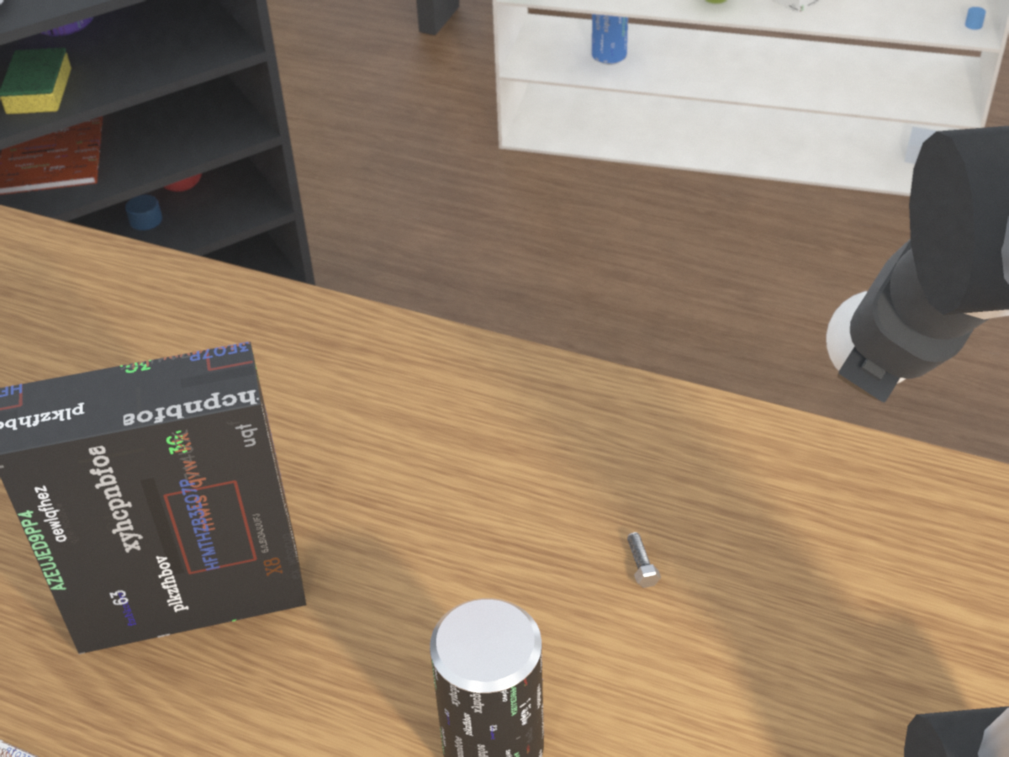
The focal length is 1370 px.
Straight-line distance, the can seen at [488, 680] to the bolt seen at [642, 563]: 8.9 in.
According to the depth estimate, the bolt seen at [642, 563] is 38.5 in from the camera.
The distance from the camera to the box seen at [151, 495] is 34.0 in.
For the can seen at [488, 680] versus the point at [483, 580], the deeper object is the point at [483, 580].
